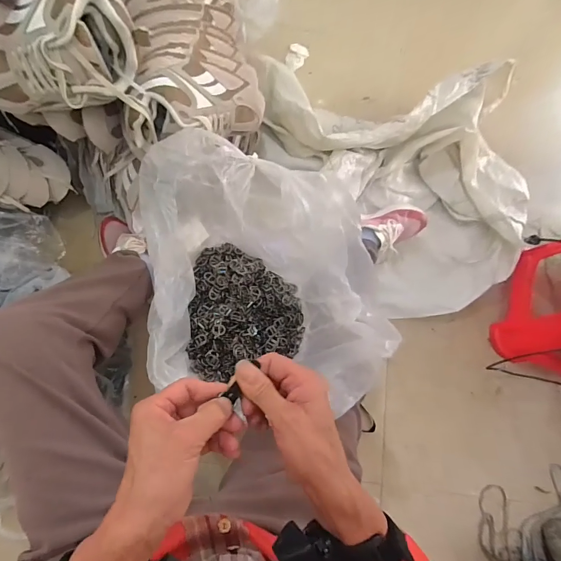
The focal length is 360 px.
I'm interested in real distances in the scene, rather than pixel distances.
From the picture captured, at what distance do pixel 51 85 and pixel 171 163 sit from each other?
209 mm

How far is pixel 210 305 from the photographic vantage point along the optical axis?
1.887 feet

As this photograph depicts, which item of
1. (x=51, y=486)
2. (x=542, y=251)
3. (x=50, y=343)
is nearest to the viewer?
(x=51, y=486)

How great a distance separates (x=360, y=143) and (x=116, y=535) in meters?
0.861

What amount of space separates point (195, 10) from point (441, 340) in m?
0.858

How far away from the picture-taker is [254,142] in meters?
0.924

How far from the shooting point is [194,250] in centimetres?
57.8

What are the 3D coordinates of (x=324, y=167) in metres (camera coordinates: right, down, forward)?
(0.090, -0.251, 0.909)

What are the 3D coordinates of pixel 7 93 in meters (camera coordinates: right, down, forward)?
(-0.403, -0.270, 0.515)

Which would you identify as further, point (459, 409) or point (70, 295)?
point (459, 409)

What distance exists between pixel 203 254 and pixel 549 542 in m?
1.031

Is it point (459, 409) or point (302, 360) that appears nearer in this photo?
point (302, 360)

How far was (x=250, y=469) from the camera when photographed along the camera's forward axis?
494 millimetres

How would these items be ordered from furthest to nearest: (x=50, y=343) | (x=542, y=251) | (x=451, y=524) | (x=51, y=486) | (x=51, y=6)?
(x=542, y=251) → (x=451, y=524) → (x=51, y=6) → (x=50, y=343) → (x=51, y=486)

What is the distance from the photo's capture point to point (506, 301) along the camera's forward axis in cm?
101.7

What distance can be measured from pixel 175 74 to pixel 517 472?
1.141m

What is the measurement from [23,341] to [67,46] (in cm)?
38.1

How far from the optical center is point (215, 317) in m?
0.570

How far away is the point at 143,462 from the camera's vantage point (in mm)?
215

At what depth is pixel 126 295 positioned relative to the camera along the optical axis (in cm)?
61.2

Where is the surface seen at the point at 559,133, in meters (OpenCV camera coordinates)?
(0.830, -0.422, 1.312)

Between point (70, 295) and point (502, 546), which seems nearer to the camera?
point (70, 295)

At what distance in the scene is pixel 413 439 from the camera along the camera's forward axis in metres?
0.877
